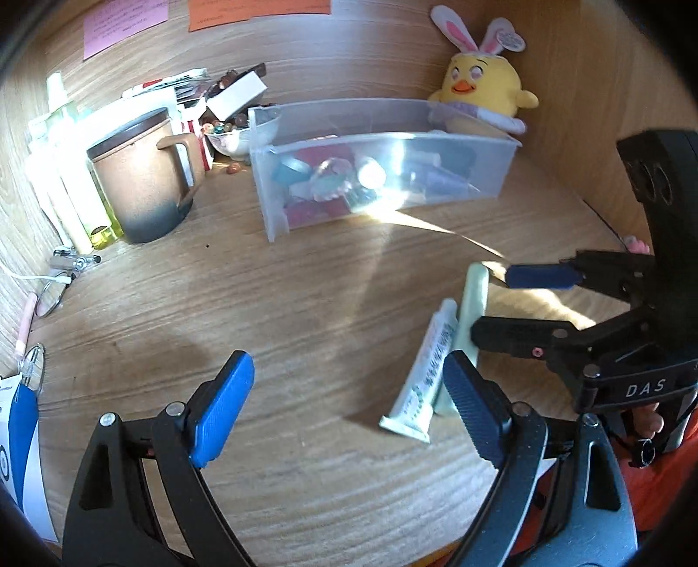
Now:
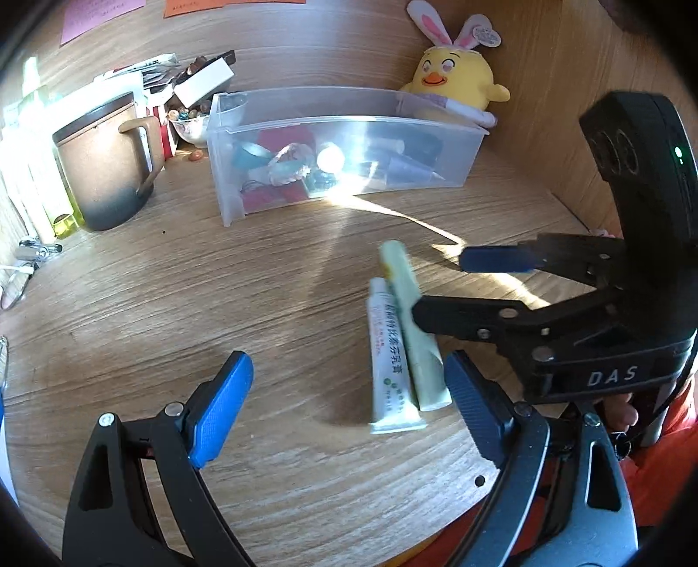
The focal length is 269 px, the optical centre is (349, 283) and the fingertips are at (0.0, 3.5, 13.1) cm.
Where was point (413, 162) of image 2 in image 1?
[450, 174]
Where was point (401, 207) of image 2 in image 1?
[440, 220]
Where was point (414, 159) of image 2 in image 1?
[450, 171]
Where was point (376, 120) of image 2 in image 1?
[414, 136]
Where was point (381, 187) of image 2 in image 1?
[421, 201]
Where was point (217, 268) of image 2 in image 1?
[264, 283]
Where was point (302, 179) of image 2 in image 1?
[344, 194]
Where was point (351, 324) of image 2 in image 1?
[397, 338]
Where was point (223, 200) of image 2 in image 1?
[267, 216]
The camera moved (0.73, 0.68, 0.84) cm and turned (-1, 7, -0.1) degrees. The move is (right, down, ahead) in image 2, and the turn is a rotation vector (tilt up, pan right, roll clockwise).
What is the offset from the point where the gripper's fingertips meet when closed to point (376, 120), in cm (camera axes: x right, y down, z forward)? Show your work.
In image 1: (414, 136)
Lens distortion: too large to triangulate
Depth ≈ 17.2 cm
Right of the camera ≈ 2.0 cm
Down from the camera ≈ -12.1 cm
From the fingertips = (right, down, depth) - fingertips = (2.0, -12.1, 17.2) - (0.0, 3.5, 13.1) = (2.0, -15.6, 4.1) cm
Is that point where the fingertips would close? no
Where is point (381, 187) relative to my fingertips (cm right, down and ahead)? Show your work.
In image 1: (421, 201)
Lens distortion: too large to triangulate
Depth ≈ 23.2 cm
Right of the camera ≈ 3.0 cm
Down from the camera ≈ -8.7 cm
From the fingertips = (right, down, depth) - fingertips = (3.0, -8.7, 23.2) - (0.0, 3.5, 13.1) = (3.0, -12.2, 10.1) cm
Is that point where the fingertips would close? no
